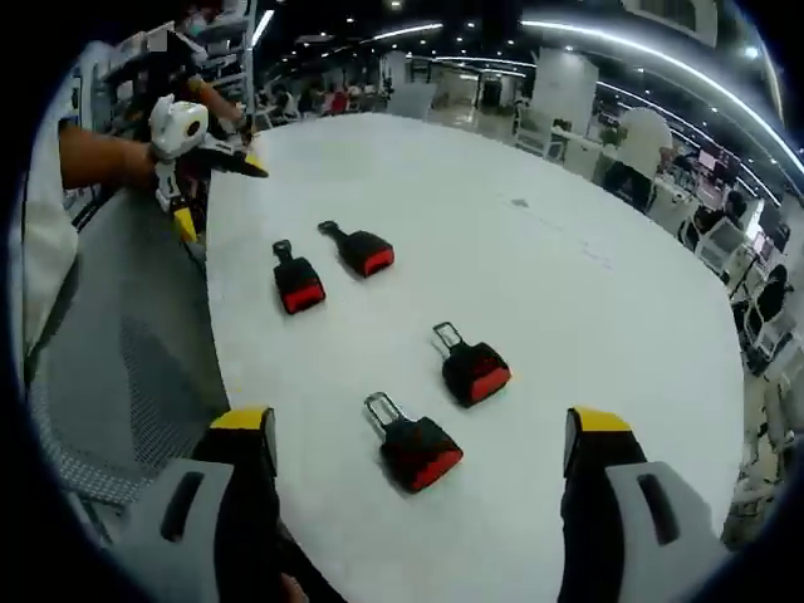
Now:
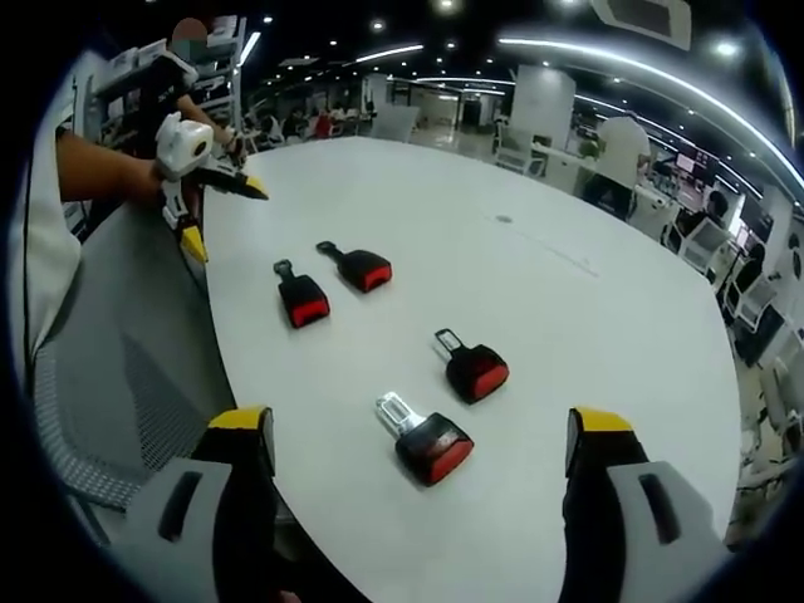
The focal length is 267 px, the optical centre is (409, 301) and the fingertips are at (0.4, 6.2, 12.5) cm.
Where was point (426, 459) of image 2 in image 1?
[411, 466]
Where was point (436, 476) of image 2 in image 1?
[420, 484]
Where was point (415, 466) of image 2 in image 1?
[400, 473]
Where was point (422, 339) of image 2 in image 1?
[420, 332]
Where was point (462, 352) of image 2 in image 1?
[462, 349]
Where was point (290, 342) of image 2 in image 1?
[285, 329]
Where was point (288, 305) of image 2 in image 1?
[281, 290]
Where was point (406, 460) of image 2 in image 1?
[391, 466]
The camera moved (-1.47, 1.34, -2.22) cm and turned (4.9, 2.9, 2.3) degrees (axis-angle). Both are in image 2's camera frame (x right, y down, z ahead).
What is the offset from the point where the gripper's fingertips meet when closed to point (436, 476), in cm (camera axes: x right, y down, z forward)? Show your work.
Match in image 1: (420, 484)
Lens distortion: too large to triangulate
Estimated depth: about 17.8 cm
Right of the camera: about 2.1 cm
Down from the camera: about 13.9 cm
Offset = (right, down, depth) - fingertips = (2.1, 13.9, 17.8) - (0.4, 6.2, 12.5) = (1.7, 7.7, 5.3) cm
Between the fingers? no
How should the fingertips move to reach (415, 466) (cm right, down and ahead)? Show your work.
Match in image 1: (400, 473)
Lens distortion: too large to triangulate
Estimated depth: about 18.3 cm
Right of the camera: about 0.4 cm
Down from the camera: about 13.1 cm
Offset = (right, down, depth) - fingertips = (0.4, 13.1, 18.3) - (0.4, 6.2, 12.5) = (0.0, 6.9, 5.8) cm
Between the fingers? no
